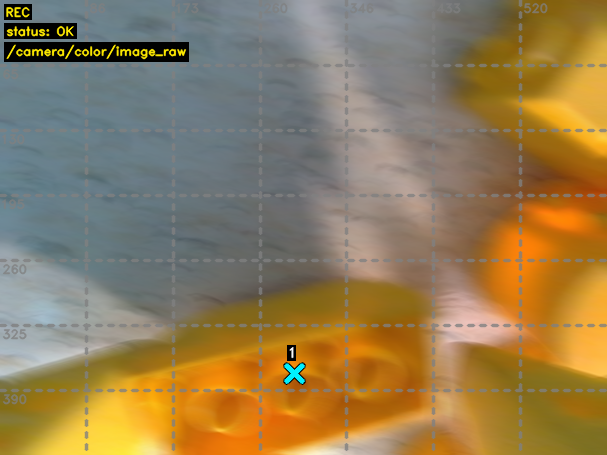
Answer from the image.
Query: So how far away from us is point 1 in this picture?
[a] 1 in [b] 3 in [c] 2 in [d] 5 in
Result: b
